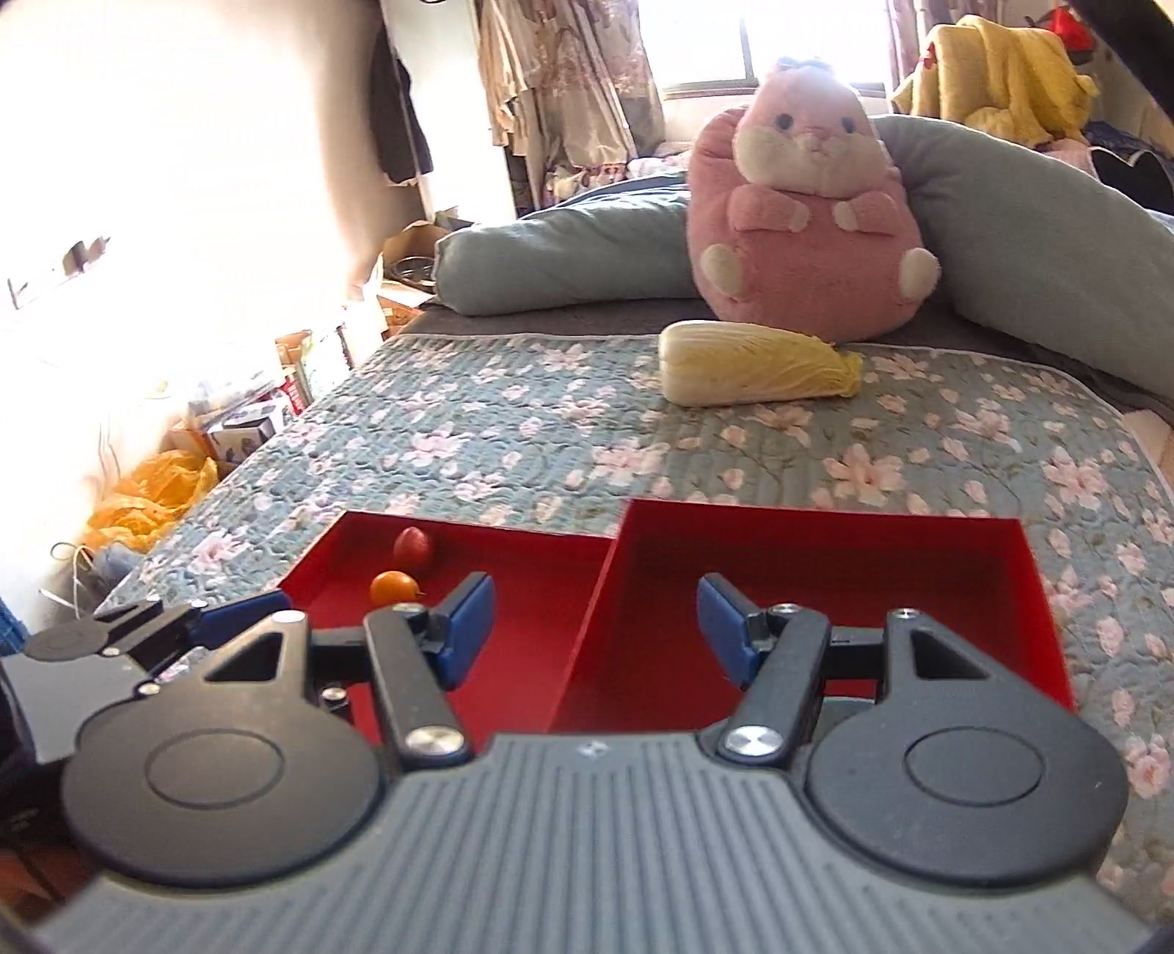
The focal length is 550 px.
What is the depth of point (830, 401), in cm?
49.3
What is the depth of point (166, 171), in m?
1.038
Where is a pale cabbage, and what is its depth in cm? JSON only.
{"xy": [755, 363], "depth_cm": 48.5}
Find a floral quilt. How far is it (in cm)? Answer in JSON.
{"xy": [514, 432], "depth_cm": 53.8}
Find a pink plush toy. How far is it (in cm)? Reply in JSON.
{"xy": [806, 206], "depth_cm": 54.9}
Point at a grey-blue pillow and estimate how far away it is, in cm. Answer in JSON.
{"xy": [572, 257], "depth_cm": 77.1}
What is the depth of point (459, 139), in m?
2.114
